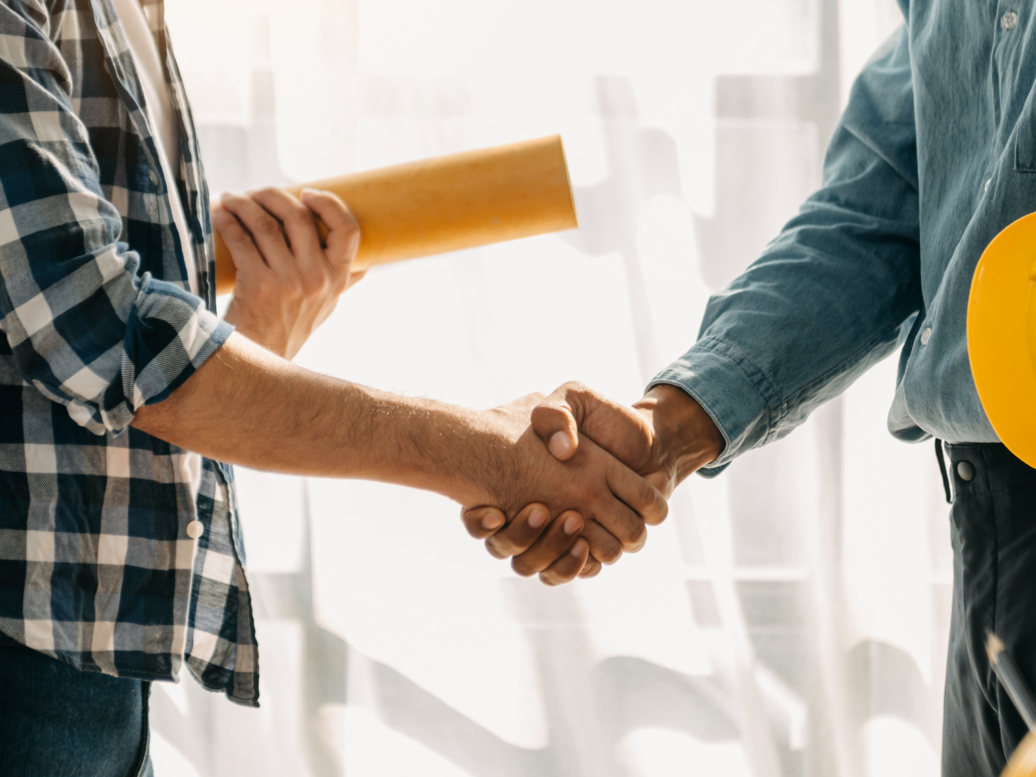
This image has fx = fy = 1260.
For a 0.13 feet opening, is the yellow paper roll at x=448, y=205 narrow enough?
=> No
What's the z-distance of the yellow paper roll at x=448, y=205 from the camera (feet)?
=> 4.0 feet
